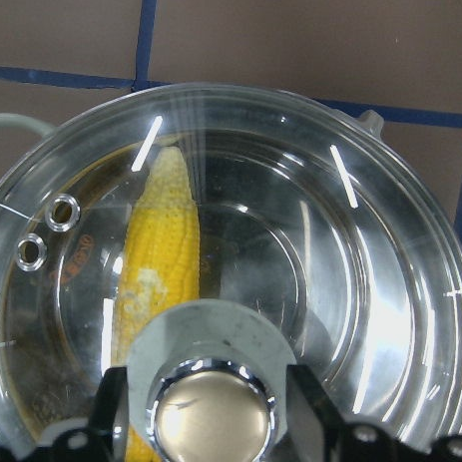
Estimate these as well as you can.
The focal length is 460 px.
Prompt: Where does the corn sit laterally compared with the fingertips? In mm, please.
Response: 18 millimetres to the left

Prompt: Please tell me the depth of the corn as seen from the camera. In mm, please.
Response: 248 millimetres

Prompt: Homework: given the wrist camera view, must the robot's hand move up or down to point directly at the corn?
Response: up

